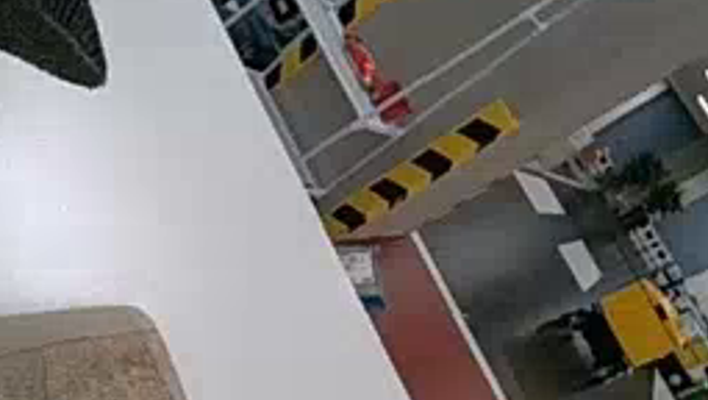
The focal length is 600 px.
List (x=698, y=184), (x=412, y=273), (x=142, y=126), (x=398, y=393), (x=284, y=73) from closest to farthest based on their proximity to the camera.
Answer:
(x=142, y=126) → (x=398, y=393) → (x=284, y=73) → (x=412, y=273) → (x=698, y=184)

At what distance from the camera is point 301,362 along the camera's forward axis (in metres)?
0.371

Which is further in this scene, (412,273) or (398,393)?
(412,273)

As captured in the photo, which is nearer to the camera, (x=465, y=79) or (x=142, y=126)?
(x=142, y=126)

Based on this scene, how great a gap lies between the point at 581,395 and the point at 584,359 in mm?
538

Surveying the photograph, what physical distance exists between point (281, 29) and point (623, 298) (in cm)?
318.7

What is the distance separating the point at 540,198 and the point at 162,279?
276.37 inches

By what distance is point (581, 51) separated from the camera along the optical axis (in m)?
1.848

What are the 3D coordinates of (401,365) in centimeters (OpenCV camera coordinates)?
(17.4, 61.4, 219.5)

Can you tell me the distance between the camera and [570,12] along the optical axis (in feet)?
5.857

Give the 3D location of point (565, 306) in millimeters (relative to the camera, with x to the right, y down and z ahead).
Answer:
(1789, 912, 5063)

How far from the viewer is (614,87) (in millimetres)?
2166

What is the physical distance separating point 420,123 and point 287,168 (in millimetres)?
1596

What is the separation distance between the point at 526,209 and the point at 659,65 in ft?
12.767

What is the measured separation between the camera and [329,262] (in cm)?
46.6

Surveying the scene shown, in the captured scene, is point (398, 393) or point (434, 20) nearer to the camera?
point (398, 393)

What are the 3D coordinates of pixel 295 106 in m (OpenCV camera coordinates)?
(-0.222, -0.350, 2.317)

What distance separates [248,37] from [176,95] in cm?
213.6

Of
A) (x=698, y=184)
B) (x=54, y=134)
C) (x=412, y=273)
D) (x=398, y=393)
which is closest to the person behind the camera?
(x=54, y=134)

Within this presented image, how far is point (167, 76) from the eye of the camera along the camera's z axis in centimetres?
42.8

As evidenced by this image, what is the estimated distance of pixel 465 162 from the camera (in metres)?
2.058

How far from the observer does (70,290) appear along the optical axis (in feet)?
0.871

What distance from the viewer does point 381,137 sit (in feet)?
6.900
